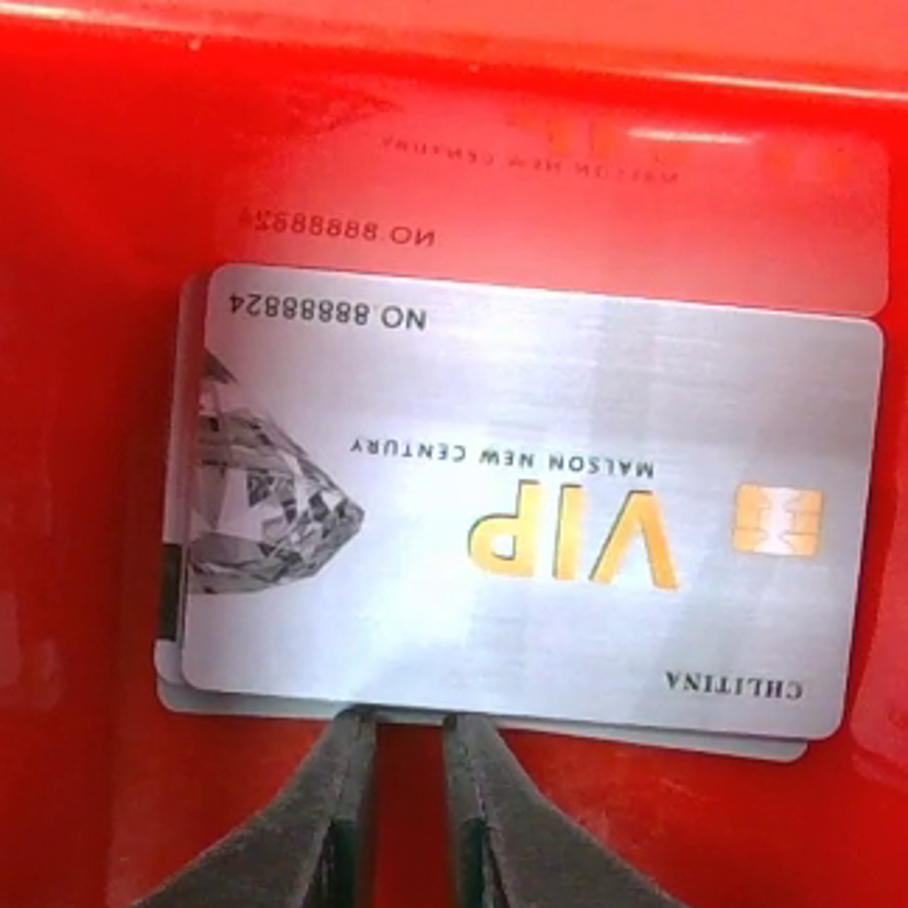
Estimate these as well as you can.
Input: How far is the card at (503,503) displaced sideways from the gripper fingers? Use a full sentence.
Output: For the fingers to line up with the card at (503,503), the hand should shift 0.012 m right.
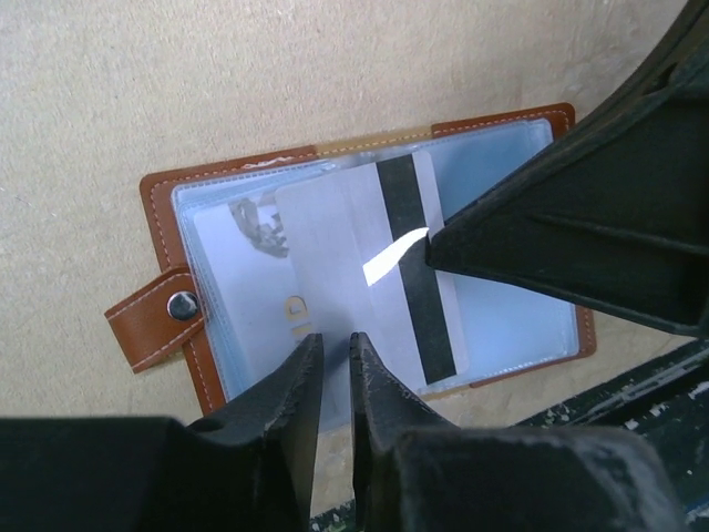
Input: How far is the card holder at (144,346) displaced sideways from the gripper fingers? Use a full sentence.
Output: For the fingers to line up with the card holder at (144,346), the hand should shift 0.058 m left.
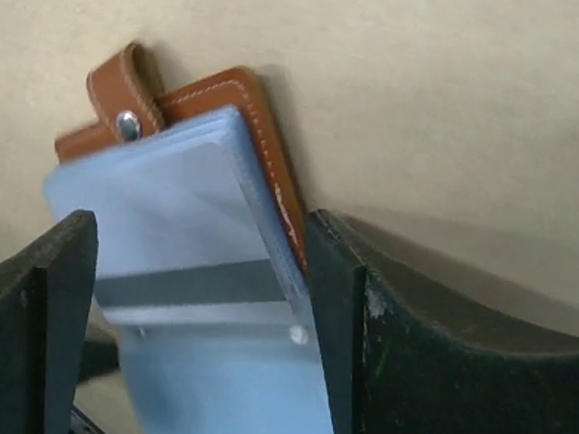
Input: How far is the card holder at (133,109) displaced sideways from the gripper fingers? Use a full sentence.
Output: For the fingers to line up with the card holder at (133,109), the hand should shift 0.020 m left.
